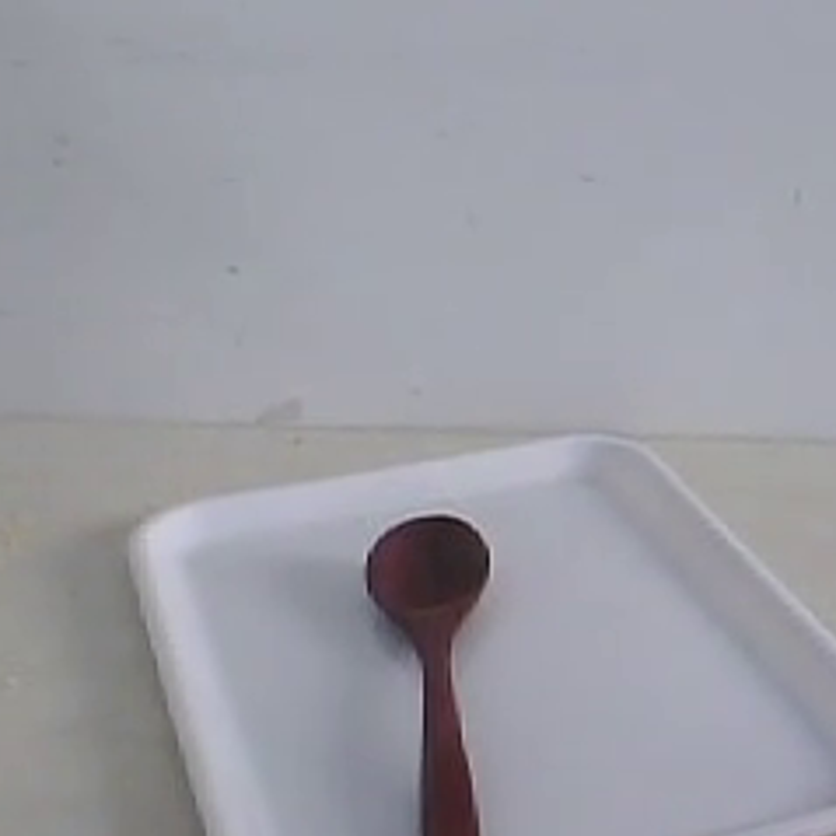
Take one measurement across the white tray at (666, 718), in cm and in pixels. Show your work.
Real size: about 19.4 cm
Opposite edges: (188, 755), (790, 598)
Size in pixels = sqrt((790 - 188)^2 + (755 - 598)^2) = 622 px
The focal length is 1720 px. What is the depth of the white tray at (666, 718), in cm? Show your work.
Distance from the camera = focal length * real size / size in pixels = 1720 * 19.4 / 622 = 53.6 cm
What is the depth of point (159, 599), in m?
0.57
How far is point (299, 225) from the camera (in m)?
0.67
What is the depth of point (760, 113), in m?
0.63
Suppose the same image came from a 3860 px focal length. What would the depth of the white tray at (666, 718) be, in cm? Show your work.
Distance from the camera = focal length * real size / size in pixels = 3860 * 19.4 / 622 = 120.4 cm
